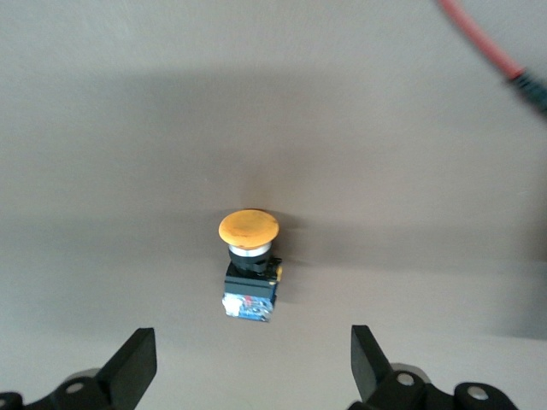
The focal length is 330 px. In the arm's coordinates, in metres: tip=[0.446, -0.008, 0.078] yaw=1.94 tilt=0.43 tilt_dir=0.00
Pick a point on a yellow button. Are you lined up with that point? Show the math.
Yellow button: at (248, 228)
Where the gripper would land: (281, 238)
Offset right in the picture ≈ -0.018 m
Offset up in the picture ≈ 0.021 m
Picture right, in the arm's axes = (cos(yaw), sin(yaw)) = (cos(1.94), sin(1.94)) = (-0.361, 0.933)
Picture up, in the arm's axes = (-sin(yaw), cos(yaw)) = (-0.933, -0.361)
Move = offset right × picture right + offset up × picture up = -0.018 × (-0.361, 0.933) + 0.021 × (-0.933, -0.361) = (-0.013, -0.024) m
New position = tip + move = (0.446, -0.008) + (-0.013, -0.024) = (0.433, -0.032) m
Length of the move = √((-0.013)² + (-0.024)²) = 0.027 m
Lined up (within 0.02 m)? 0.027 ≥ 0.02, so no
